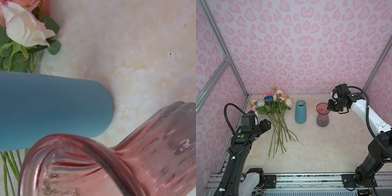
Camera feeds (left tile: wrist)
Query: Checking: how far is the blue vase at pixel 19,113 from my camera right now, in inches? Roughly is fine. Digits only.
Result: 8
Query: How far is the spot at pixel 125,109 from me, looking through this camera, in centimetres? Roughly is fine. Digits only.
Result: 32
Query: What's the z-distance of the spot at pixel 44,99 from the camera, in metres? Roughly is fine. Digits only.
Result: 0.23
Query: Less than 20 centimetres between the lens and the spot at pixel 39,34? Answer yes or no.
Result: no
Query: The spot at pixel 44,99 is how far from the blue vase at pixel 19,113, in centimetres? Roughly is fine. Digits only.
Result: 3
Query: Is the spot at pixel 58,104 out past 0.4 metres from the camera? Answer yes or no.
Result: no
